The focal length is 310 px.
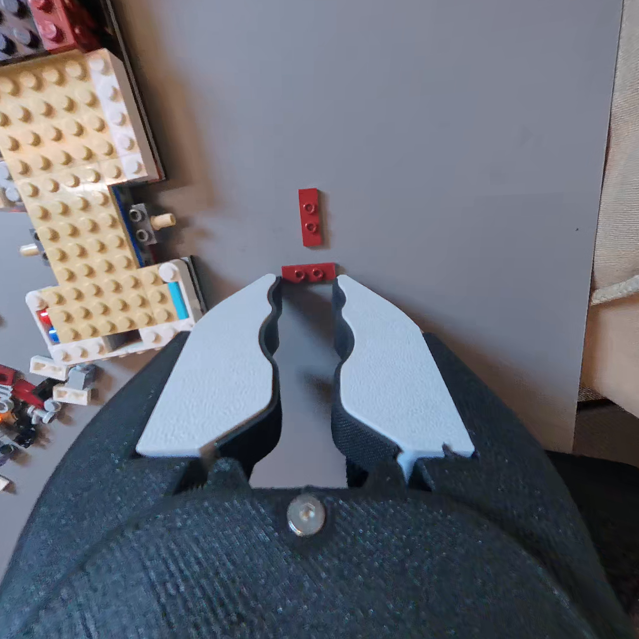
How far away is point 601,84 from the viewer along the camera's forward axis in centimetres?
12.5

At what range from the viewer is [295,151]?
5.02 inches

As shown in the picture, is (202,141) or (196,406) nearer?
(196,406)

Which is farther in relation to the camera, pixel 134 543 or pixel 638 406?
pixel 638 406

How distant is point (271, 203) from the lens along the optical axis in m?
0.134

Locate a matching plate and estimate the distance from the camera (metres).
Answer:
(313, 217), 0.134 metres

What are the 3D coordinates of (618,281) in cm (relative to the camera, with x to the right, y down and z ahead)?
(13.3, -1.8, 14.5)

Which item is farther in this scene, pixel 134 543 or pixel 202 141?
pixel 202 141

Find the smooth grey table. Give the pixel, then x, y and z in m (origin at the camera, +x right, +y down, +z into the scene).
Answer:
(419,89), at (0.040, -0.093, 0.123)

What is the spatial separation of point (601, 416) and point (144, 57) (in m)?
0.387

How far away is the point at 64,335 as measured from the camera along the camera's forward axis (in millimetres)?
127

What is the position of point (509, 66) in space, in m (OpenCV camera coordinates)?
(0.075, -0.101, 0.122)

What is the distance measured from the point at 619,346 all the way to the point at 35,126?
264 millimetres

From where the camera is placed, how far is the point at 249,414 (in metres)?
0.070

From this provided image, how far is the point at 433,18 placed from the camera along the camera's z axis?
11.5 centimetres

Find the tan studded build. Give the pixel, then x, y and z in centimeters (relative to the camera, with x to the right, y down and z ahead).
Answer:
(69, 186), at (-9.3, -4.9, 10.9)

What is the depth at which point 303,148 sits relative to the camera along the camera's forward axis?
0.418 ft

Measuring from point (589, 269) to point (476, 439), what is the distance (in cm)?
13.4

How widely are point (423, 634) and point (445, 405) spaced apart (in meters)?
0.042

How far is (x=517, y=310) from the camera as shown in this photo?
0.513 feet

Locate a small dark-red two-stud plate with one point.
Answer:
(308, 273)
